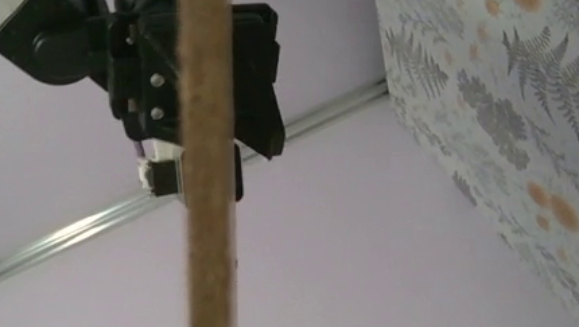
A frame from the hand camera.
Where along the depth axis is the point at (521, 298), counting from the camera?
A) 1.60 m B) 0.75 m
Answer: B) 0.75 m
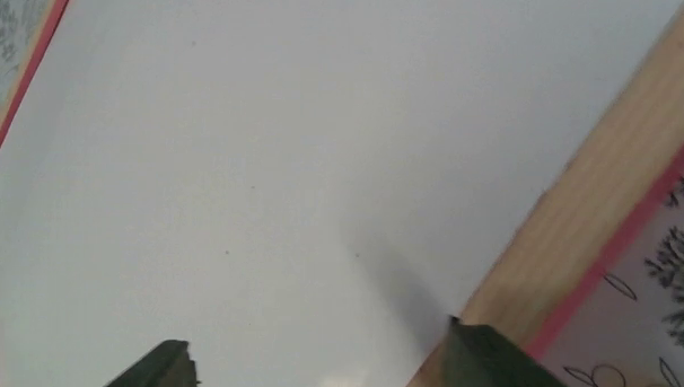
Where along the depth axis is the point at (524, 143), counting from the camera?
A) 0.29 m B) 0.12 m C) 0.19 m
Answer: B) 0.12 m
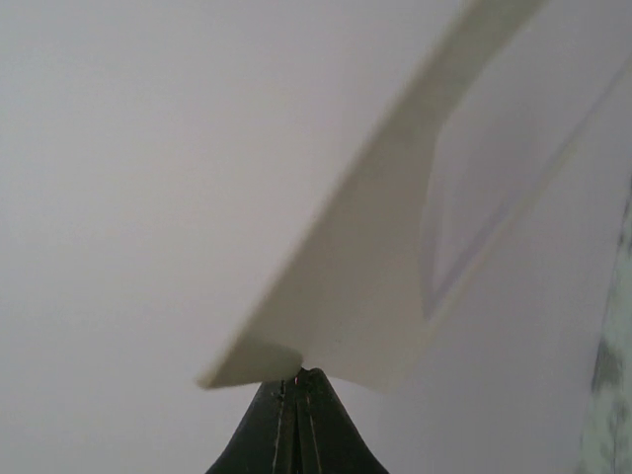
Where along the depth axis is the point at (118, 351), counting from the camera?
A) 0.17 m B) 0.05 m C) 0.09 m D) 0.33 m
Answer: D) 0.33 m
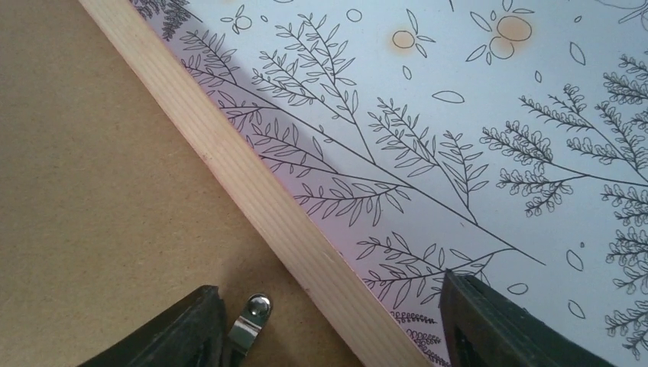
Where along the depth axis is the point at (558, 180), counting from the camera?
A) 0.07 m B) 0.11 m
Answer: B) 0.11 m
